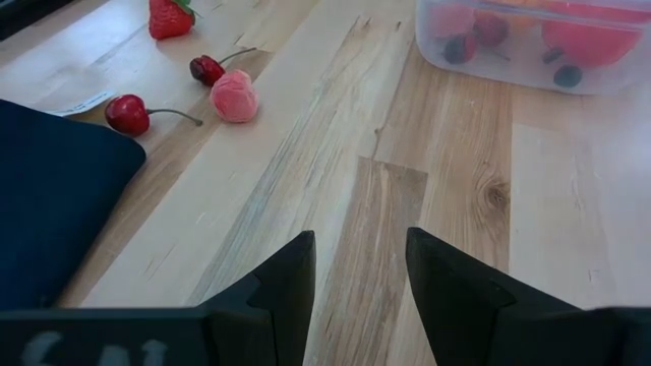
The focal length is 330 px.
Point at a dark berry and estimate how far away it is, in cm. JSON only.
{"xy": [568, 75], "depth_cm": 21.7}
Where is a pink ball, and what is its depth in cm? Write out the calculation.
Pixel: (234, 96)
Edge pixels: (224, 75), (244, 121)
Span in the image = sqrt((244 - 224)^2 + (121 - 75)^2) = 50 px
Physical span ≈ 3.0 cm
Distance from the camera = focal length * physical span / span in the image = 330 * 3.0 / 50 = 19.8 cm
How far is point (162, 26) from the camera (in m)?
0.26
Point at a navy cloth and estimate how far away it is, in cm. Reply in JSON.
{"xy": [71, 163], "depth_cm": 16.7}
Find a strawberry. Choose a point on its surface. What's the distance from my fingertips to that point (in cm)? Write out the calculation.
Where the fingertips would meet: at (359, 243), depth ≈ 11.0 cm
Strawberry: at (179, 20), depth ≈ 26.1 cm
Ahead = object depth - fingertip depth = 26.1 - 11.0 = 15.1 cm
Right of the fingertips ≈ -13.0 cm
Down from the fingertips ≈ -15.2 cm
Straight-line distance = sqrt(ahead^2 + right^2 + down^2) = sqrt(15.1^2 + (-13.0)^2 + (-15.2)^2) = 25.1 cm
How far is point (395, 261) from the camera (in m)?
0.15
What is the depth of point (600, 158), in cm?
19.0
